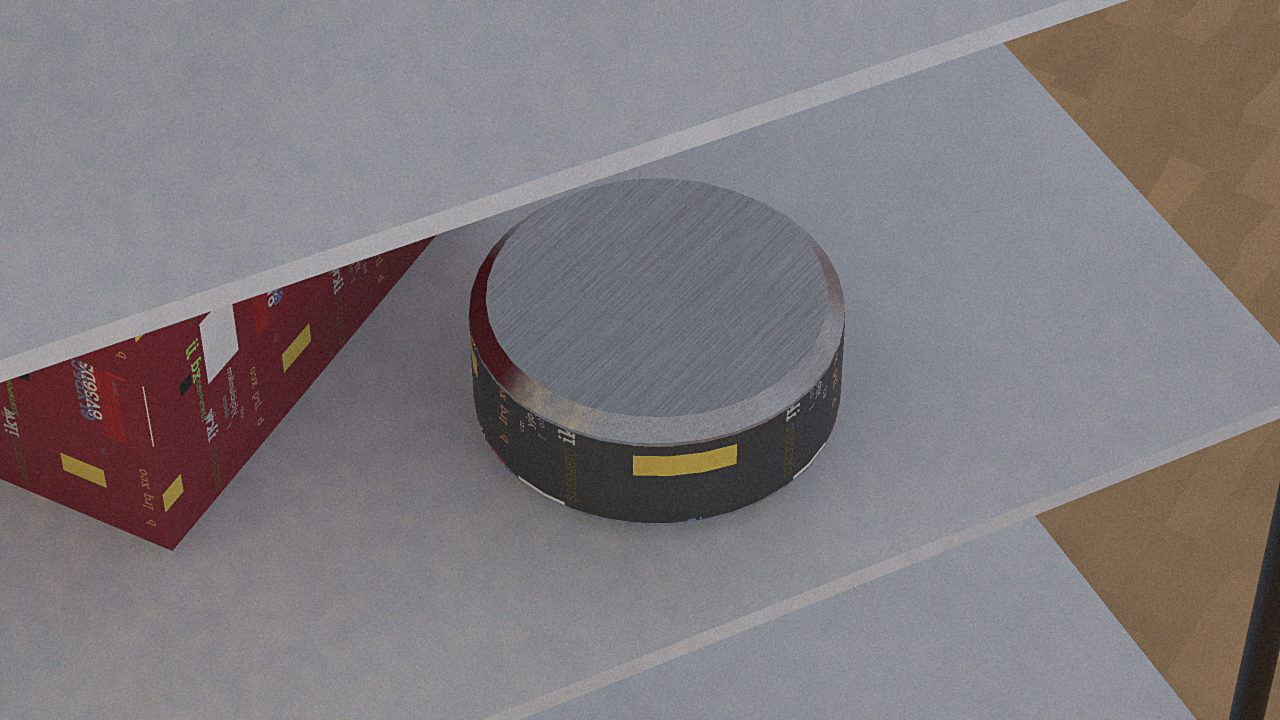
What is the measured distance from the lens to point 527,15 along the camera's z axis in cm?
57.8

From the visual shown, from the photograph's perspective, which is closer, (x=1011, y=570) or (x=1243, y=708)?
(x=1243, y=708)

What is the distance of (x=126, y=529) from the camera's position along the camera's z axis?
2.233 feet

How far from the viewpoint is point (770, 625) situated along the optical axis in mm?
852

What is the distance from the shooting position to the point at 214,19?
57.8 centimetres

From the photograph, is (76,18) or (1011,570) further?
(1011,570)

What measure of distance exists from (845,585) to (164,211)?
0.663ft

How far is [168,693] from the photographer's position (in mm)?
650

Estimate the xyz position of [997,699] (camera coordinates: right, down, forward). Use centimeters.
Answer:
(9.8, 9.3, 83.3)

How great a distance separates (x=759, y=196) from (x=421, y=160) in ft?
0.726

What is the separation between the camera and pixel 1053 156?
76.9 cm

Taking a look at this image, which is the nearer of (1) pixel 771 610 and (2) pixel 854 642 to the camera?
(1) pixel 771 610

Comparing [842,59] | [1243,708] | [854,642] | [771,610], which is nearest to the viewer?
[842,59]

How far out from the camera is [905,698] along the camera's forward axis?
32.82 inches

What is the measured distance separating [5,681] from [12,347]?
156 millimetres

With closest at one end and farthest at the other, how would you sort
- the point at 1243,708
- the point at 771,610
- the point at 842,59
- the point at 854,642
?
1. the point at 842,59
2. the point at 771,610
3. the point at 1243,708
4. the point at 854,642

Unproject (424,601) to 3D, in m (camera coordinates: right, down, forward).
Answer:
(-0.047, 0.053, 0.668)

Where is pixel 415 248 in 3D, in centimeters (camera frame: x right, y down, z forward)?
(-5.5, -2.7, 74.0)

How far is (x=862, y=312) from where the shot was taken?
730 mm

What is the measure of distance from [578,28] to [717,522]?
15.0 cm

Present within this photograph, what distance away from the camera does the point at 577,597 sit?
668 millimetres

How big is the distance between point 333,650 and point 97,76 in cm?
15.2

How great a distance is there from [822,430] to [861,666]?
0.170 m
